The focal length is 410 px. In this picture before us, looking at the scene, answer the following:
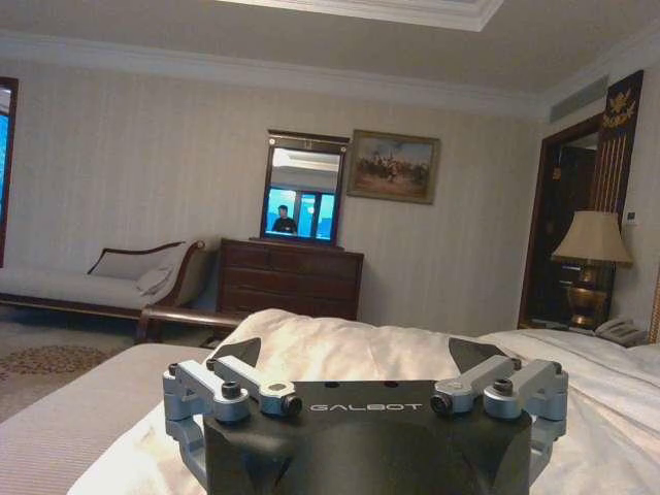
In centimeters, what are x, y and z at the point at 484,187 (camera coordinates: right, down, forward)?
(141.1, -61.4, 379.0)

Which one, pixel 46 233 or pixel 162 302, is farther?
pixel 46 233

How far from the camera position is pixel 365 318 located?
3800 millimetres

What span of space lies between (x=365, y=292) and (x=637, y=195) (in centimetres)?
217.1

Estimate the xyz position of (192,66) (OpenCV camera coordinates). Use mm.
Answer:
(-1277, -1698, 3679)

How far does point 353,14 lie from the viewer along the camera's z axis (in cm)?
272.6

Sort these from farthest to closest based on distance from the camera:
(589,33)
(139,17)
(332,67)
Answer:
1. (332,67)
2. (139,17)
3. (589,33)

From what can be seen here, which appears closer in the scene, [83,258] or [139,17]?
[139,17]

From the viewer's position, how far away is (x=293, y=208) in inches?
147.10

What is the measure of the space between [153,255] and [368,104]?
2.382 meters

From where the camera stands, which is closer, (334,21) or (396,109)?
(334,21)

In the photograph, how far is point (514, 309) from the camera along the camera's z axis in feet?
12.543

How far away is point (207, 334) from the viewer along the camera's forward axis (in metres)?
3.299

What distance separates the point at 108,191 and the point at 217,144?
1.086 metres

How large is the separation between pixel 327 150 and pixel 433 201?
109.0 centimetres

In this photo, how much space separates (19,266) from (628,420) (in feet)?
14.880

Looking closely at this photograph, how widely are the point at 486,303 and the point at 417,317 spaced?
0.663m

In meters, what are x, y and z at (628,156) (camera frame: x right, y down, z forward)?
(1.905, -0.624, 2.605)

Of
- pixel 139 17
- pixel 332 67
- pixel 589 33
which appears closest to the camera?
pixel 589 33

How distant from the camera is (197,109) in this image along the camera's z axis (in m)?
3.703

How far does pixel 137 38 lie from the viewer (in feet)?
11.228

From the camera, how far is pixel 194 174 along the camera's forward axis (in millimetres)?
3729

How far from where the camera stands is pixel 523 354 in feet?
4.968
